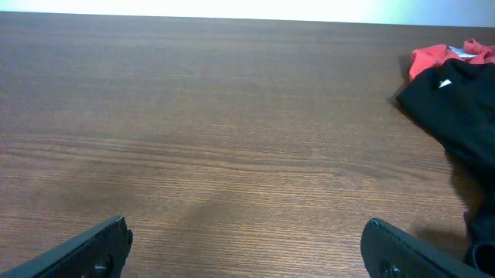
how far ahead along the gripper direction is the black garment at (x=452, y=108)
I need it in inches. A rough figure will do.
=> 9 in.
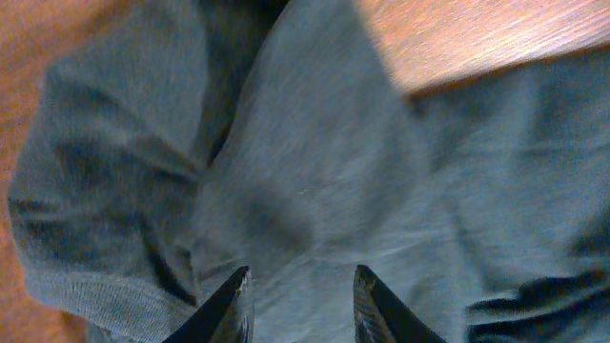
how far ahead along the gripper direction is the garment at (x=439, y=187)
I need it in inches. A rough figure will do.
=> 2 in.
